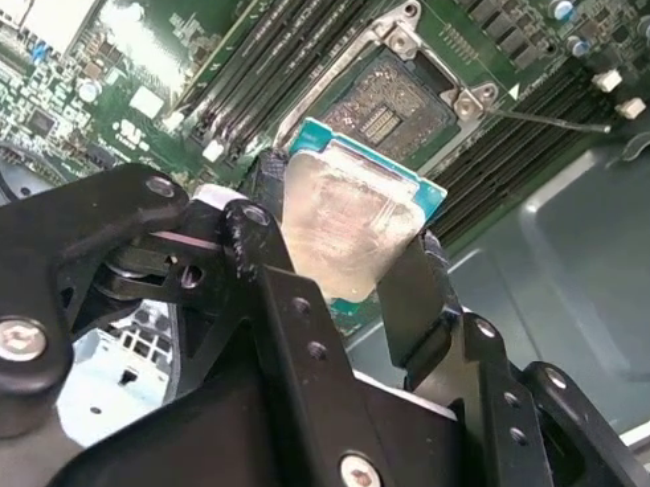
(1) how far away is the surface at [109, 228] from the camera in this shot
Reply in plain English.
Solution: The distance between the lens and the surface at [109, 228] is 8.5 centimetres.
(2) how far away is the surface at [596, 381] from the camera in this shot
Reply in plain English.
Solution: The distance between the lens and the surface at [596, 381] is 20.1 centimetres.
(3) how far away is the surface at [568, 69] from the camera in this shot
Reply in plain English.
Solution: The distance between the lens and the surface at [568, 69] is 25.2 centimetres.
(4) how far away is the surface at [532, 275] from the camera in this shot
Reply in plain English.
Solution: The distance between the lens and the surface at [532, 275] is 25.9 centimetres.
